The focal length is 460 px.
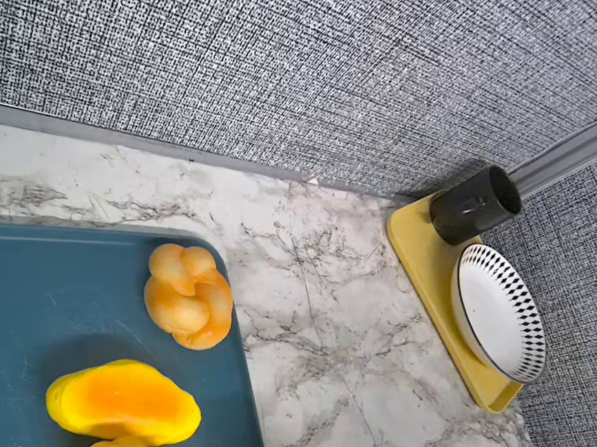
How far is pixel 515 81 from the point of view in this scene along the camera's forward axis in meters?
0.670

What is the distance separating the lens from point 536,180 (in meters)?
0.850

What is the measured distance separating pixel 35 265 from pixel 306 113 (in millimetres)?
361

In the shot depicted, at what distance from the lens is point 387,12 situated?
20.43 inches

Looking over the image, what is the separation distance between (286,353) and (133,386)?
21.3cm

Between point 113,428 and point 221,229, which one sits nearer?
point 113,428

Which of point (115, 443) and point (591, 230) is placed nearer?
point (115, 443)

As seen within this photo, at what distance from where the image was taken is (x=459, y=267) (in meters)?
0.716

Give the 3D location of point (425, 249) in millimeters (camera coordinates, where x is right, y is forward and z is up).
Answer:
(179, 754, -43)

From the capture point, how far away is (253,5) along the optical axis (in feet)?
1.501

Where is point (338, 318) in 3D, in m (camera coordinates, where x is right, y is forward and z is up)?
(0.045, 0.580, -0.111)

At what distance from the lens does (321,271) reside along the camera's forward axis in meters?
0.597

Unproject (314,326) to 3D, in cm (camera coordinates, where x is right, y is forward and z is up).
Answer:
(1.6, 54.9, -11.5)

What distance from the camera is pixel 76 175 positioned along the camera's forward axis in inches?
16.61

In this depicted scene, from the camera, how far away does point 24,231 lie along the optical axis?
354 mm

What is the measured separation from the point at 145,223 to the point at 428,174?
493 millimetres

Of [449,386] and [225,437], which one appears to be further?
[449,386]

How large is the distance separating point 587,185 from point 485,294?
0.205 m

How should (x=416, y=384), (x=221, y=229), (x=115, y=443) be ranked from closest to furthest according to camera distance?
(x=115, y=443), (x=221, y=229), (x=416, y=384)

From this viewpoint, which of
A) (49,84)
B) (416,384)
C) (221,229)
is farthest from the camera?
(416,384)

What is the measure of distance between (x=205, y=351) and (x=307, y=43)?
1.012 ft

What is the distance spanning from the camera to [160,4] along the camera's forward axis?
16.52 inches

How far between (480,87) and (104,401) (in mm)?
567
